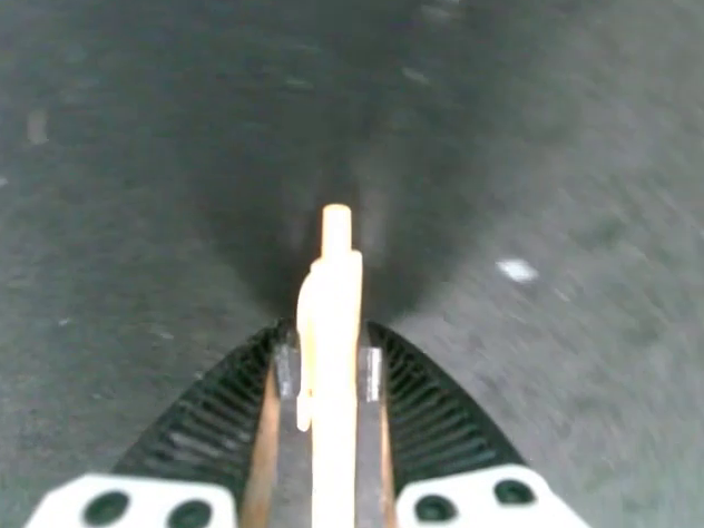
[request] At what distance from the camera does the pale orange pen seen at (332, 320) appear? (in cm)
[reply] 12.6 cm
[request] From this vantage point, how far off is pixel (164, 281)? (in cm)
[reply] 14.2 cm
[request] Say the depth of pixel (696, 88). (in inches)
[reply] 4.9 in
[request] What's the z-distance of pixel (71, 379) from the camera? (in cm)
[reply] 15.3 cm
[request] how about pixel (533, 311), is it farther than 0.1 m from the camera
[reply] yes
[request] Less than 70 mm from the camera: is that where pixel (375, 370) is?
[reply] no
